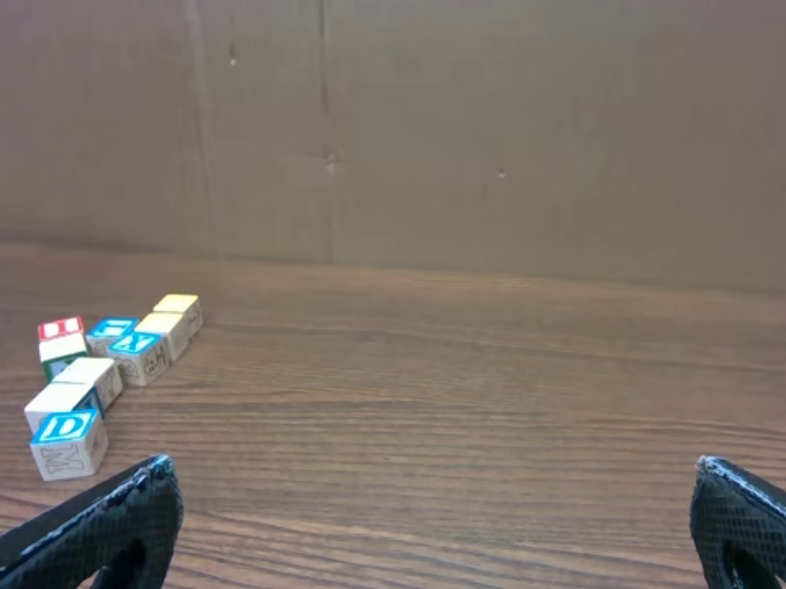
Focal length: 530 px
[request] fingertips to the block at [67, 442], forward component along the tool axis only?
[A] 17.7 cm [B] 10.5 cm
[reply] A
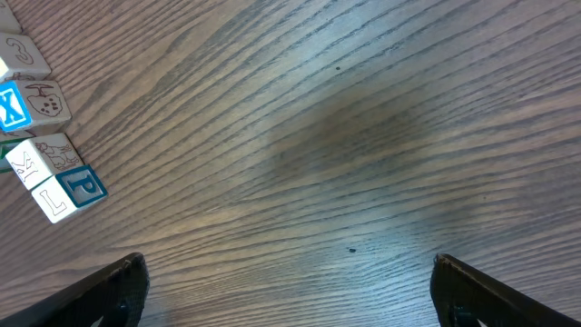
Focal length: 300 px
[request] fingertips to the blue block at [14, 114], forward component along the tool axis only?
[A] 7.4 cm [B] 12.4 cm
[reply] B
